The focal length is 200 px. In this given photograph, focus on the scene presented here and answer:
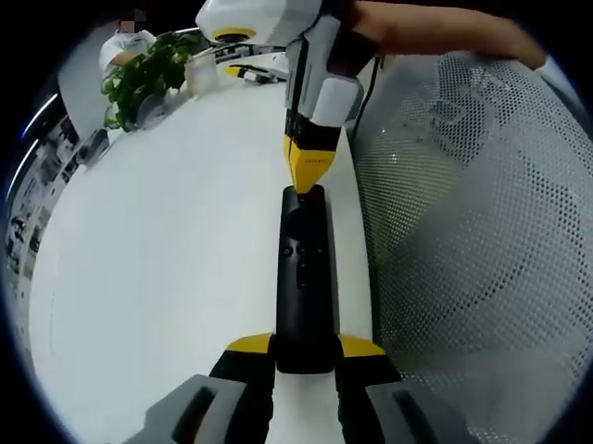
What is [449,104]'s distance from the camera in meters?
0.094

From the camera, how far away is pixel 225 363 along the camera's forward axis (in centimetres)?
6.9

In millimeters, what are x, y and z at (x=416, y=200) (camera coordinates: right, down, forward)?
(86, -28, 134)

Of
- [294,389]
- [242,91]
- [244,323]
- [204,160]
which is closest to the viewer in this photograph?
[294,389]

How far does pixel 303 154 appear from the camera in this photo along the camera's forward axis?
0.399ft

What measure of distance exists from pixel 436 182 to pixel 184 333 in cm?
22.6

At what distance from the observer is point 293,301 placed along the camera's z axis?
0.388 feet

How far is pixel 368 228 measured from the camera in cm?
17.8

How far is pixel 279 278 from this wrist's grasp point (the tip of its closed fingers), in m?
0.030

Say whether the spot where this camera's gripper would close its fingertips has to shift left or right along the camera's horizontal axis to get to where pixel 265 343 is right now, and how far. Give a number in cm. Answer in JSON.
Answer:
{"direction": "left", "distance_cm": 1.9}

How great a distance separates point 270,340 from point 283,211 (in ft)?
0.341

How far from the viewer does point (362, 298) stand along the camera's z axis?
0.136m

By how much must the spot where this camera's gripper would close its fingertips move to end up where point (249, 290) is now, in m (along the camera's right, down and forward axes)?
(-0.041, -0.008, 0.017)

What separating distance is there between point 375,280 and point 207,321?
0.140 meters

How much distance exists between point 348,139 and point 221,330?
0.264 m

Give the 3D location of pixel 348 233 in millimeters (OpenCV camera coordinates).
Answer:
(36, -2, 163)

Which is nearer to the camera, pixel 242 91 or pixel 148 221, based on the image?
pixel 148 221

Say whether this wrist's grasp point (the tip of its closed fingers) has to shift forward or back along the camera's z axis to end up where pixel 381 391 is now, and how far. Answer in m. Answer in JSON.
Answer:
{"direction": "back", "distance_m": 0.074}

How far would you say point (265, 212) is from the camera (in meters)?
0.176

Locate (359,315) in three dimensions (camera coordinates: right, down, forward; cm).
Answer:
(3.8, 5.8, 13.0)

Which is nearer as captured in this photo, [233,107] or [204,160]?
[204,160]

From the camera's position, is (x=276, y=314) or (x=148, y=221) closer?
(x=276, y=314)

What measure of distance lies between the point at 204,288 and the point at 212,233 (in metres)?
0.051

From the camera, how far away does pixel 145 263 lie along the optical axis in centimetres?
15.0

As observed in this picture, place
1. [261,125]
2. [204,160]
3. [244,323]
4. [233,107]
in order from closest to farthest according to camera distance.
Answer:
[244,323]
[204,160]
[261,125]
[233,107]

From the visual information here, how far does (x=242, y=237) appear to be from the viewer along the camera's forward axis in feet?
0.538

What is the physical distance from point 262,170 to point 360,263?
14.1 cm
